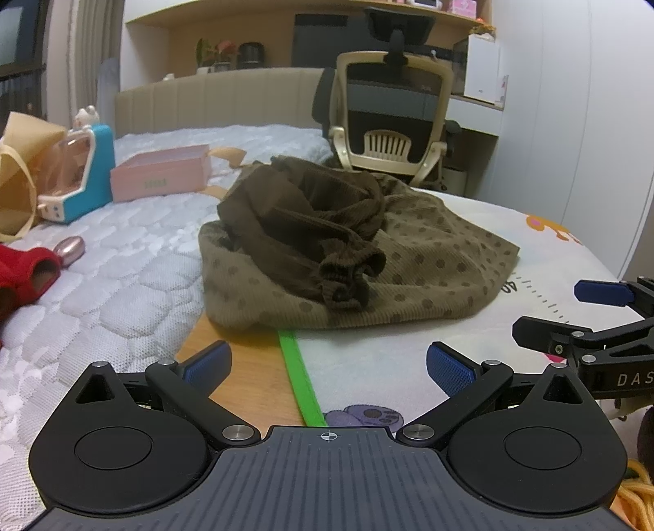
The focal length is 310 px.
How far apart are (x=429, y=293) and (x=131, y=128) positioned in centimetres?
207.6

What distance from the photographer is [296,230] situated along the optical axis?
0.282 m

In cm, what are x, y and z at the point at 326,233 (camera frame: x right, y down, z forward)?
(-0.1, -3.1, 26.3)

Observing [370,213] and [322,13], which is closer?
[370,213]

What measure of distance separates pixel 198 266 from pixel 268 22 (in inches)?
82.07

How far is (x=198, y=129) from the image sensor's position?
1449mm

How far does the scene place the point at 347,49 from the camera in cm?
153.9

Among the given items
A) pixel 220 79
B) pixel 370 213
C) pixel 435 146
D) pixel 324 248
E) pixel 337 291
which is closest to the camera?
pixel 337 291

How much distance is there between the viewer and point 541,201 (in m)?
1.030

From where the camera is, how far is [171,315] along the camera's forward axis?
25.8 centimetres

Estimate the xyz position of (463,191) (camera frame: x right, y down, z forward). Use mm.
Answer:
(955, -554, 1952)

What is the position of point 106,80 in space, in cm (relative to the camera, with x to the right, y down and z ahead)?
(-176.0, -151.6, 159.7)

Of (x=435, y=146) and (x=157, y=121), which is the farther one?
(x=157, y=121)

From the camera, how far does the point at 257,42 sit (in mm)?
1624

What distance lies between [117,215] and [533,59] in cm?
167.7

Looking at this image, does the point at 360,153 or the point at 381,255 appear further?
the point at 360,153

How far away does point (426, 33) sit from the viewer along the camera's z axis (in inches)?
33.97

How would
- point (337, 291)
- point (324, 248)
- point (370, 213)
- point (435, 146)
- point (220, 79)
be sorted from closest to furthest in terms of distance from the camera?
point (337, 291) → point (324, 248) → point (370, 213) → point (435, 146) → point (220, 79)

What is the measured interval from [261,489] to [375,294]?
0.723 ft

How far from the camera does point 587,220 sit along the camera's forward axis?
2.412 ft

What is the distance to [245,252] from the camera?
29.3 cm

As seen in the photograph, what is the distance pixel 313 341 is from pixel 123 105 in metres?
2.115

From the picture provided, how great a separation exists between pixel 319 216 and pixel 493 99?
173.1cm
